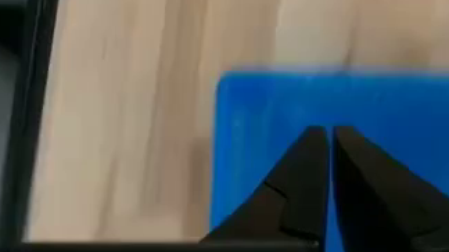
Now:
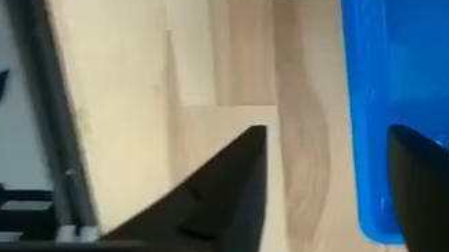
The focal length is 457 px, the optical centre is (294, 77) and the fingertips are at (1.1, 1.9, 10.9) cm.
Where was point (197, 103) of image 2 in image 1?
[125, 209]
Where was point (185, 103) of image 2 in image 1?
[115, 210]
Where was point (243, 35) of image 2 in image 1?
[168, 162]
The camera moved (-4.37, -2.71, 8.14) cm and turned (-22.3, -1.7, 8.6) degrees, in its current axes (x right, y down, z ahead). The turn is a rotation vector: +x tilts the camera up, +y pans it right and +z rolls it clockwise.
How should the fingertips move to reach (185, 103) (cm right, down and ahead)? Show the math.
In image 1: (115, 210)
Lens distortion: small
Corrected for the turn = (115, 210) rotated by (22.3, 1.7, -8.6) degrees = (146, 51)
Shift in y = 51 − 103 = -52 px
Pixels from centre = 51 − 77 = -26 px
Depth = (focal length × move down − pixels from centre × move ahead) ÷ shift = (457 × (-2.71) − (-26) × 8.14) ÷ (-52) = (-1238.47 − (-211.64)) ÷ (-52) = -1026.83 ÷ (-52) = 19.7 cm
Right of the camera = (x − centre x) × depth ÷ focal length = (185 − 294) × 19.7 ÷ 457 = -4.7 cm
Down from the camera = (y − centre y) × depth ÷ focal length = (103 − 77) × 19.7 ÷ 457 = 1.1 cm
Offset = (right, down, depth) − fingertips = (-4.7, 1.1, 19.7) − (1.1, 1.9, 10.9) = (-5.8, -0.8, 8.8) cm
Is that point where the fingertips would close? no
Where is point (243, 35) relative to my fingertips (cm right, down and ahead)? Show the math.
In image 1: (168, 162)
Lens distortion: small
Corrected for the turn = (168, 162) rotated by (22.3, 1.7, -8.6) degrees = (184, -1)
Shift in x = 184 − 243 = -59 px
Pixels from centre = 184 − 294 = -110 px
Depth = (focal length × move right − pixels from centre × move ahead) ÷ shift = (457 × (-4.37) − (-110) × 8.14) ÷ (-59) = (-1997.09 − (-895.4)) ÷ (-59) = -1101.69 ÷ (-59) = 18.7 cm
Right of the camera = (x − centre x) × depth ÷ focal length = (243 − 294) × 18.7 ÷ 457 = -2.1 cm
Down from the camera = (y − centre y) × depth ÷ focal length = (35 − 77) × 18.7 ÷ 457 = -1.7 cm
Offset = (right, down, depth) − fingertips = (-2.1, -1.7, 18.7) − (1.1, 1.9, 10.9) = (-3.2, -3.6, 7.8) cm
Is that point where the fingertips would close? no
